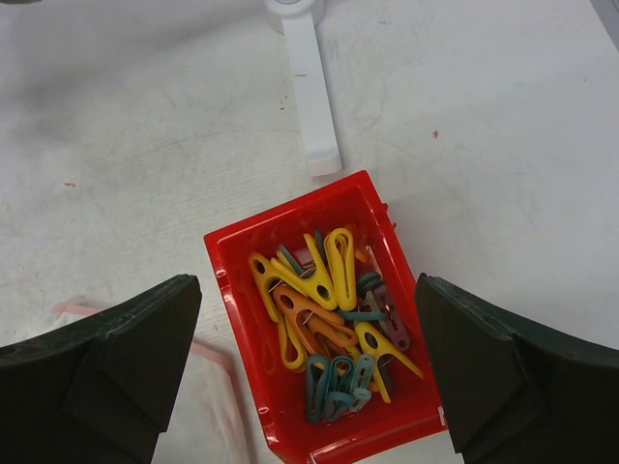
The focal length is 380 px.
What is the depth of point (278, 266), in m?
0.286
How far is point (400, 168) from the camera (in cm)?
32.9
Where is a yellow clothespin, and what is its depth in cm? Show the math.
Pixel: (338, 242)
Opposite edges: (338, 228), (342, 309)
Apparent size = √((342 - 338)² + (309 - 228)²) = 81 px
Actual size ≈ 5.7 cm
Depth = focal length × actual size / apparent size = 380 × 5.7 / 81 = 26.7 cm
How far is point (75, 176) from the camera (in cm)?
37.0
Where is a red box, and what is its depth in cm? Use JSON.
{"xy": [383, 425], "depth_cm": 25.1}
